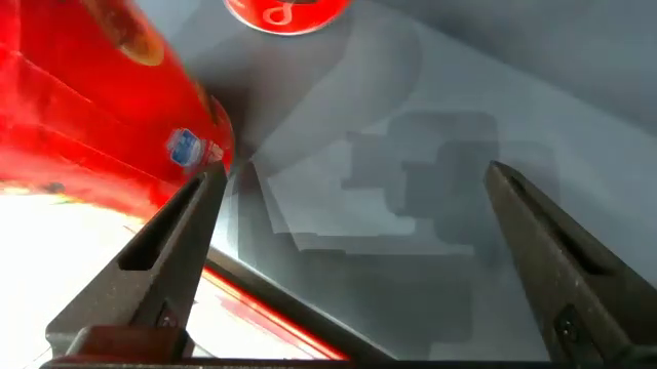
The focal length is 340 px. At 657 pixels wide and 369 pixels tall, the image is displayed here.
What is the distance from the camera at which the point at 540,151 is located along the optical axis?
0.15m

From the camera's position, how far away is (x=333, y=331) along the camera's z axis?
0.431 feet

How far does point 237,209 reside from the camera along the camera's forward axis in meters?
0.14

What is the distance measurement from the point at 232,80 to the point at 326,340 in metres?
0.12

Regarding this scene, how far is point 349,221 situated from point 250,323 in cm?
5.7

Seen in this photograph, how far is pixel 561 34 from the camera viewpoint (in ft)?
0.54

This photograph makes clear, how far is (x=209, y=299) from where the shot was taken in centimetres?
13.8

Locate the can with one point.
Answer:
(92, 113)

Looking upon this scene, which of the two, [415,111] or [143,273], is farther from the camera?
[415,111]

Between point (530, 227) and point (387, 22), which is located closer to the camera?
point (530, 227)

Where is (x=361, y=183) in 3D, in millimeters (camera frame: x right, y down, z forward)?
(15, 0, 145)

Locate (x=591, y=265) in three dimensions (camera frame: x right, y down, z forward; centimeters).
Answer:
(6.1, 1.9, 7.8)

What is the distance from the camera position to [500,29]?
0.17 m

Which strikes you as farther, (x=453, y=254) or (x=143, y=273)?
(x=453, y=254)

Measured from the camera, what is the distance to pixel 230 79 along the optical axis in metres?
0.16

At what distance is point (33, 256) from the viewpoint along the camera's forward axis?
151 millimetres

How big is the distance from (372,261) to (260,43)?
0.380 ft

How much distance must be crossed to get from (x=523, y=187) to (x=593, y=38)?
0.386ft
